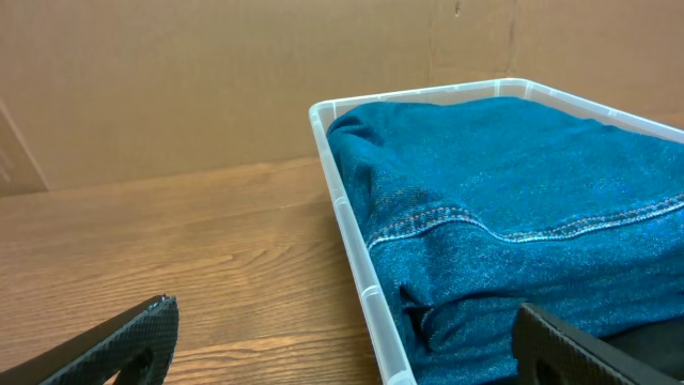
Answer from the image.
Question: Distance of the blue cloth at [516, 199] from the gripper fingertips, in mm? Number only.
Answer: 176

